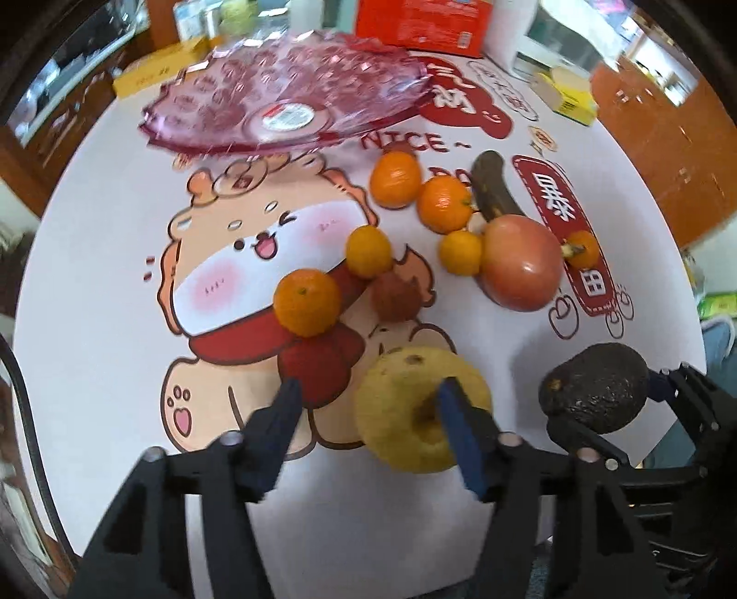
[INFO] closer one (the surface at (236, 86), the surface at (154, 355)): The surface at (154, 355).
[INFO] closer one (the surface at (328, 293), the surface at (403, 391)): The surface at (403, 391).
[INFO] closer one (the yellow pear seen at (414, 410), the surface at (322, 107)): The yellow pear seen at (414, 410).
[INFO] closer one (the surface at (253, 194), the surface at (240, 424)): The surface at (240, 424).
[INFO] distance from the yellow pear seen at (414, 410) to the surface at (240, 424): 4 in.
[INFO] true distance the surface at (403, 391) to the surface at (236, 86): 14 in.
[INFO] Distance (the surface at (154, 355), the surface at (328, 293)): 5 in.
